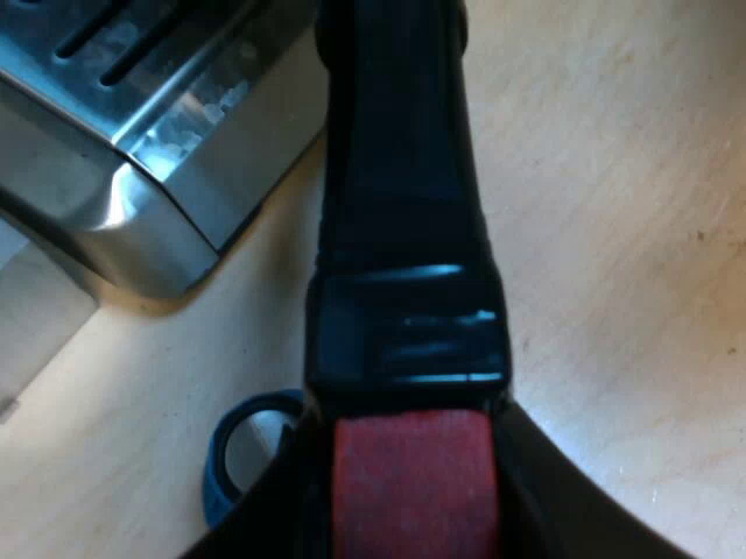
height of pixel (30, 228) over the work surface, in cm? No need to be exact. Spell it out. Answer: Four centimetres.
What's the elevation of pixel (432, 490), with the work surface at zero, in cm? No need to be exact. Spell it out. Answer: Twelve centimetres.
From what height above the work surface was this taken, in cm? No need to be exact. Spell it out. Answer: Twenty-one centimetres.
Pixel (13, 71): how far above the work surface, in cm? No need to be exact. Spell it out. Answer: Six centimetres.
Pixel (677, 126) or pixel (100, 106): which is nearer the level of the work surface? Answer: Pixel (677, 126).
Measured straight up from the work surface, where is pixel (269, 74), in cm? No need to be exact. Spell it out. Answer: Five centimetres.
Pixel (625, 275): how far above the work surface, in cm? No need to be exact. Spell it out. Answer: Zero centimetres.
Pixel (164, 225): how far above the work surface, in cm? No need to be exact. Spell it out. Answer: Four centimetres.
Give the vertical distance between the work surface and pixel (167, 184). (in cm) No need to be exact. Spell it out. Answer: Five centimetres.
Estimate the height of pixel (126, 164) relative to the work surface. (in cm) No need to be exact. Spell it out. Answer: Five centimetres.
